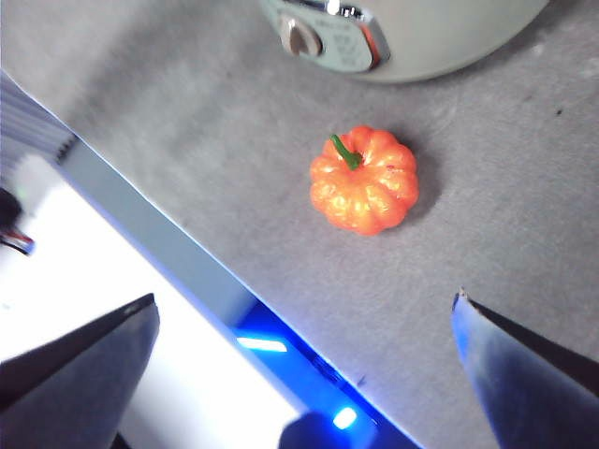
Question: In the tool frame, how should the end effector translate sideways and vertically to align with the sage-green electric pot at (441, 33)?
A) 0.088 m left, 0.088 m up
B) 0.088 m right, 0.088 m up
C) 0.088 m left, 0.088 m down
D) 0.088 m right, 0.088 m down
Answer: B

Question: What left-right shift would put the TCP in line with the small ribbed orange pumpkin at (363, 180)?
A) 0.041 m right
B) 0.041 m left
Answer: A

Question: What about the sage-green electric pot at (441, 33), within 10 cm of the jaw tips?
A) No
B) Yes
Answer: A

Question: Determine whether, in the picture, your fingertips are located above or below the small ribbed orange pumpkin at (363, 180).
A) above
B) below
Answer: B

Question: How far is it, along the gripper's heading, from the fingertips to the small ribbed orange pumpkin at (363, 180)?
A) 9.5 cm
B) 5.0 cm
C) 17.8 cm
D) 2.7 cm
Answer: C

